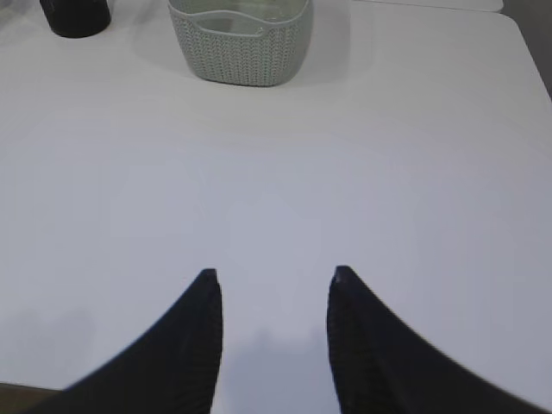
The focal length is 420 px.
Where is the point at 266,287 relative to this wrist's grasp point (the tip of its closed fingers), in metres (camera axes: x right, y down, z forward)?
(-0.009, 0.056, 0.235)

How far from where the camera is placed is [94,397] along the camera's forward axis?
0.208ft

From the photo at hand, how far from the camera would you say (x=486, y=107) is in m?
0.500

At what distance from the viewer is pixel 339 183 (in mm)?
426

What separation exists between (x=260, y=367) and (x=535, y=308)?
0.231m

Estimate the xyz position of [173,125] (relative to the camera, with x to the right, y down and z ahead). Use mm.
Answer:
(-115, -72, 468)

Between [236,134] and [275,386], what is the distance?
0.258 m

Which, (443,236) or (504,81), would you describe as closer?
(443,236)

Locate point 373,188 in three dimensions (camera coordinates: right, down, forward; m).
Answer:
(0.096, -0.002, 0.424)

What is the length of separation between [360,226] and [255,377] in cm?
16.2

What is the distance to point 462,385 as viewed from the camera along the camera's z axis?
2.59 inches

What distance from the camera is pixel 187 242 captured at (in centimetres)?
37.9

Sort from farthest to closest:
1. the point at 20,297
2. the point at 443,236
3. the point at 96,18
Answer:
the point at 96,18 > the point at 443,236 > the point at 20,297

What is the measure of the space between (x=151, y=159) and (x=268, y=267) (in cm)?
17.2

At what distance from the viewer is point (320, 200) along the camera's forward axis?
1.352 feet

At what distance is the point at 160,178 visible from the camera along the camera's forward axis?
423mm

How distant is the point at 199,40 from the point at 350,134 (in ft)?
0.635

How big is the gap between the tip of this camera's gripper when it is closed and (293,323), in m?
0.232

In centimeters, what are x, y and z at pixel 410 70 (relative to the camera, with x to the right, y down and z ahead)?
(16.8, -15.2, 53.9)

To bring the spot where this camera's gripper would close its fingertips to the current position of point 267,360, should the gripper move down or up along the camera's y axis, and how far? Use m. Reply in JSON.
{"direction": "down", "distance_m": 0.103}

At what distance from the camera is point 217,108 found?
19.17 inches

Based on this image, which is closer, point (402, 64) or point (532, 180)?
point (532, 180)

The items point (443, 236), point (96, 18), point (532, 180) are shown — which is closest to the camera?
point (443, 236)

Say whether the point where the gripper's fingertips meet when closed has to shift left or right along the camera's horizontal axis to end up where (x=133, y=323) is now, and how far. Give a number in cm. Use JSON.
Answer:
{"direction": "left", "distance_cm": 11.2}

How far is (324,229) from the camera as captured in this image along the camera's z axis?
15.43 inches

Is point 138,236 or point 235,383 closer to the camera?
point 235,383

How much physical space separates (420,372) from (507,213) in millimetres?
392
